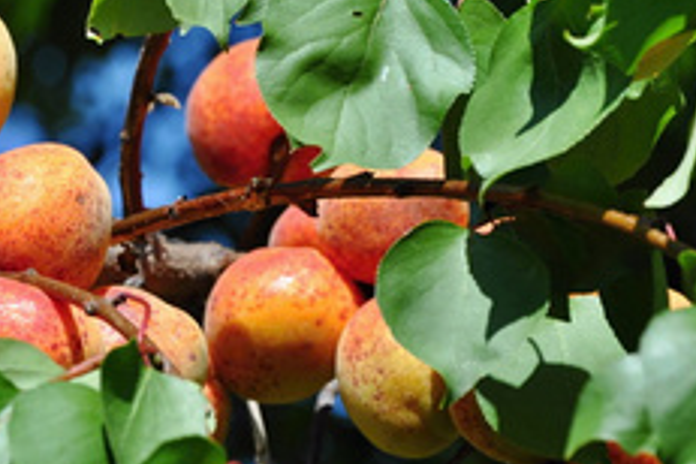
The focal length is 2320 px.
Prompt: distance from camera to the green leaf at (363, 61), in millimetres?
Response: 534mm.

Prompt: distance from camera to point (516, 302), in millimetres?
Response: 509mm.

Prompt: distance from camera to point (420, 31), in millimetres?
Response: 531mm.

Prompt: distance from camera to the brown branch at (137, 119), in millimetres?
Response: 663mm.

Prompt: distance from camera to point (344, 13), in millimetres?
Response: 536mm.

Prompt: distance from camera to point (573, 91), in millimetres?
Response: 510mm.

